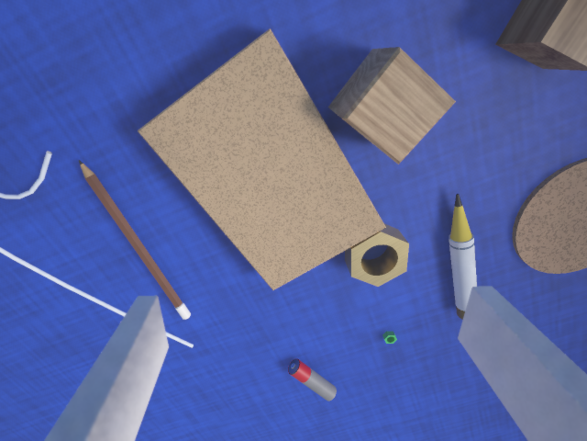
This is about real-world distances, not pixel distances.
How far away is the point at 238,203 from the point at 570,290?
0.278 m

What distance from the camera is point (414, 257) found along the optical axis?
0.253 metres

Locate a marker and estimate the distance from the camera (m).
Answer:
(461, 257), 0.238 m

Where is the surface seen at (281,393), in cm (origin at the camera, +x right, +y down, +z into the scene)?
(-1.2, 16.3, 31.1)

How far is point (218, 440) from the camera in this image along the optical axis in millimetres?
336

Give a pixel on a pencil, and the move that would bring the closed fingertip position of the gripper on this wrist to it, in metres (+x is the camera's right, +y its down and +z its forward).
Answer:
(134,240), offset (-0.115, -0.013, 0.132)

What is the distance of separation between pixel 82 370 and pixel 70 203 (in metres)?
0.162

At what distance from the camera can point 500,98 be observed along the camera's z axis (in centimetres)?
20.5

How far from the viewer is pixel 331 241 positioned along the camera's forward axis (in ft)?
0.707

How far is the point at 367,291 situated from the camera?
0.264 m

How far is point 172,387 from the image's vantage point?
0.974 ft

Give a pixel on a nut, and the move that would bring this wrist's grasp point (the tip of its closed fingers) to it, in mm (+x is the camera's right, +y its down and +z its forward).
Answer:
(382, 263), offset (59, 5, 153)

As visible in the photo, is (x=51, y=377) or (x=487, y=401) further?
(x=487, y=401)

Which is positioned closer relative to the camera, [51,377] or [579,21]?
[579,21]

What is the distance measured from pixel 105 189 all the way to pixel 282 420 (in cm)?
27.2

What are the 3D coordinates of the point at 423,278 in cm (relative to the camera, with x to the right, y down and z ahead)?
(10.1, 4.5, 26.2)

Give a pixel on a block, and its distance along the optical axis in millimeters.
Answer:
(392, 102), 158 millimeters

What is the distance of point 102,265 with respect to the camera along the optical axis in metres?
0.235

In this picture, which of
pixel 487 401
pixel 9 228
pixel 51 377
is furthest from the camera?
pixel 487 401

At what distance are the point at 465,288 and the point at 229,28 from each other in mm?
234

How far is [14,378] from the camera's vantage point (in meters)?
0.278

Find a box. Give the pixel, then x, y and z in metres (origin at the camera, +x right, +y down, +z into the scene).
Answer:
(264, 164), at (-0.017, -0.032, 0.189)
